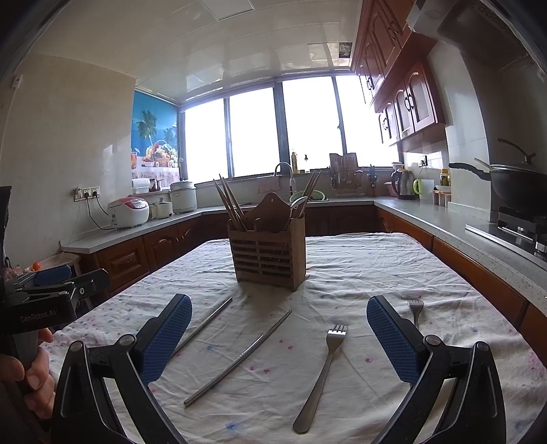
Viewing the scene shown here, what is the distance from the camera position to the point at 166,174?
2183 mm

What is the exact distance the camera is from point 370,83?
132.6 centimetres

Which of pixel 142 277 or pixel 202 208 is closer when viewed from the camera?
pixel 142 277

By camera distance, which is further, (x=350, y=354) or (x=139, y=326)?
(x=139, y=326)

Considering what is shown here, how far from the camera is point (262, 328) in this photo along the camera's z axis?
286 millimetres

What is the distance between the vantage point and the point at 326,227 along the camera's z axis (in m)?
1.55

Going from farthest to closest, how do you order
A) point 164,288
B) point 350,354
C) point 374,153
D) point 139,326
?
point 374,153 > point 164,288 > point 139,326 > point 350,354

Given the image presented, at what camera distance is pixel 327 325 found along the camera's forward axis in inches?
10.88

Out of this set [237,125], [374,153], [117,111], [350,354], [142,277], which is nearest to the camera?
[350,354]

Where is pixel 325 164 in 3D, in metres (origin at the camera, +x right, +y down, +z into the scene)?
(0.516, -0.753, 2.148)

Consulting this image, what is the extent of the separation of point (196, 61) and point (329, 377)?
92.48 inches

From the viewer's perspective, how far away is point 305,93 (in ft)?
6.61

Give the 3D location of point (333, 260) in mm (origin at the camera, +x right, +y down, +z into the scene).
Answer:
(141, 66, 518)

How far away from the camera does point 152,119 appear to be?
1.82 meters

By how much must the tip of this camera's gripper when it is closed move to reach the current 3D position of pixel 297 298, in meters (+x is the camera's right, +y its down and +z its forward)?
(0.034, 0.078, 0.235)

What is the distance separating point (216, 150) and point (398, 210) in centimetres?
220.0

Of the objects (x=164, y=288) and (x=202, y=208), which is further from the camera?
(x=202, y=208)

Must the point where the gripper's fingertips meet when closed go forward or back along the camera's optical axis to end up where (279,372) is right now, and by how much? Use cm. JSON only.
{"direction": "forward", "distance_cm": 7.0}

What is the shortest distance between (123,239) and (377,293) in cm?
121.3

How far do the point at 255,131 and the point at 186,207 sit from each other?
1.19 metres

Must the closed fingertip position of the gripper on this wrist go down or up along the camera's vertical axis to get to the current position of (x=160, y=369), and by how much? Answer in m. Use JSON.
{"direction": "down", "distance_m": 0.021}

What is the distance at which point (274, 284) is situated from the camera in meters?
0.41

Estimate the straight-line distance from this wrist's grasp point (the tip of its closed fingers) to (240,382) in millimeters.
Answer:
144

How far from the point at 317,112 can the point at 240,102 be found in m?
0.94

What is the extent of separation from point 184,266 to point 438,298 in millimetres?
623

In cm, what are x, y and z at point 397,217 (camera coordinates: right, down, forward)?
(60.2, -8.9, 94.2)

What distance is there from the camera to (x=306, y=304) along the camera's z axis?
0.34m
